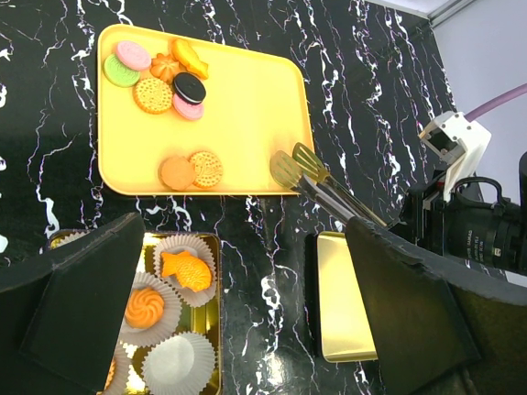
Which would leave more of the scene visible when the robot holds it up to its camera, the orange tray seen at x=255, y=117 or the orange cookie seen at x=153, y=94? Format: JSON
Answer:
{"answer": "the orange cookie"}
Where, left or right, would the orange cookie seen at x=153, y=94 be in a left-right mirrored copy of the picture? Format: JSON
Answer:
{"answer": "right"}
